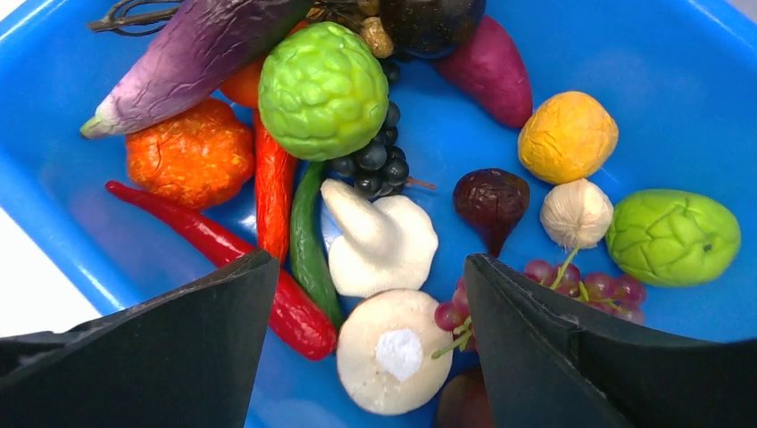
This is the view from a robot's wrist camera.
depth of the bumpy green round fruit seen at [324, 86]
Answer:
about 0.184 metres
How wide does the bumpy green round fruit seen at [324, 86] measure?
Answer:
about 0.066 metres
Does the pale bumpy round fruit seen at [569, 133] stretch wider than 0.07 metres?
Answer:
no
